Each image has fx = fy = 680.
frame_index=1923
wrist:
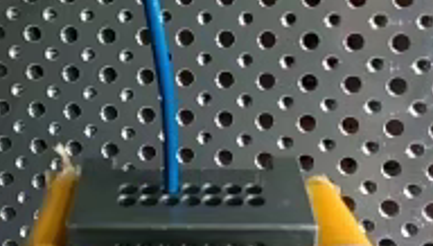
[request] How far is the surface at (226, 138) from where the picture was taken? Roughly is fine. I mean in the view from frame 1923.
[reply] 339 mm
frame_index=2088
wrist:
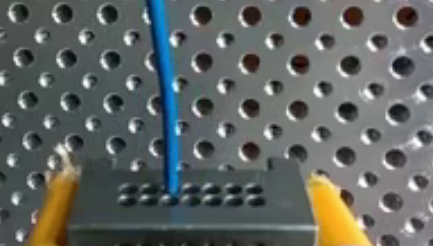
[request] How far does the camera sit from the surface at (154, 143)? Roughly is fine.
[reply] 304 mm
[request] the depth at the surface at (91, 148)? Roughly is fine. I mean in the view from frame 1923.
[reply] 352 mm
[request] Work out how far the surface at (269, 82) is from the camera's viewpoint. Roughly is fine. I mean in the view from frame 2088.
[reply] 285 mm
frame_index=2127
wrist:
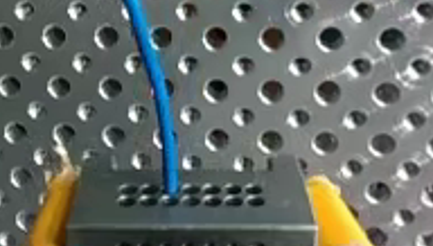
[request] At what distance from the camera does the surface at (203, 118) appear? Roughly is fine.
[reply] 255 mm
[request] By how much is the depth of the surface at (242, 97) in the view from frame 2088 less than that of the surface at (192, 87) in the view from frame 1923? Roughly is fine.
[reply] 47 mm
